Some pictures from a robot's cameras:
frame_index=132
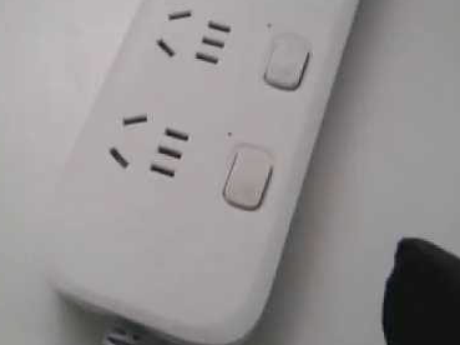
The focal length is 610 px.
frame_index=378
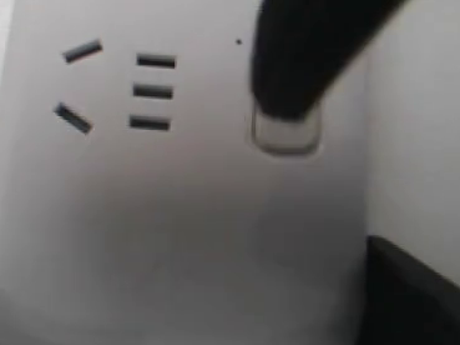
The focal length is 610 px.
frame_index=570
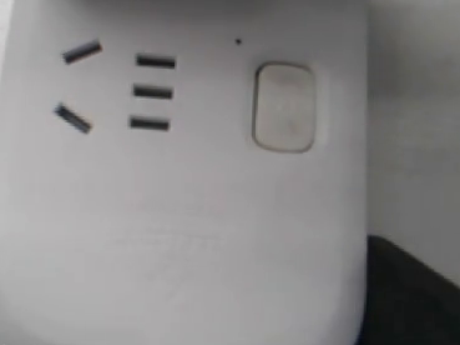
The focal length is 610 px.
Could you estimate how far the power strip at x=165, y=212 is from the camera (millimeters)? 107
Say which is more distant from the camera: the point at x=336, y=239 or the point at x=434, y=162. point at x=434, y=162
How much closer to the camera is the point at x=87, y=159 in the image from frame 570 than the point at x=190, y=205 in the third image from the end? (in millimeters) 76
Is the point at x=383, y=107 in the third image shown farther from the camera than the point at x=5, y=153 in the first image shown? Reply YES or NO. NO
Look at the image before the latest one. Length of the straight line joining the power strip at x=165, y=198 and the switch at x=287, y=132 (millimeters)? 26
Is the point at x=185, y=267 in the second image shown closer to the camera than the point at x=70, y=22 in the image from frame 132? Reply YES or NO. YES
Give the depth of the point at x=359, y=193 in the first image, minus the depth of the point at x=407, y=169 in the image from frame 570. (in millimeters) 70
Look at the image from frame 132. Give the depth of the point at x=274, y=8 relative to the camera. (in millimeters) 206
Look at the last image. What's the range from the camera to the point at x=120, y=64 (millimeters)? 111
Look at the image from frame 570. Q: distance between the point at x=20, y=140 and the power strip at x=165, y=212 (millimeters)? 29
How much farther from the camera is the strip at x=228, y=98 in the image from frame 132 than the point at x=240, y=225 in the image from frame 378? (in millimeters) 85
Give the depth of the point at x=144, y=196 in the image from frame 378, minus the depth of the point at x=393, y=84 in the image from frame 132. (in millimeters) -131
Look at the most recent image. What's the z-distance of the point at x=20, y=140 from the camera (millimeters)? 106
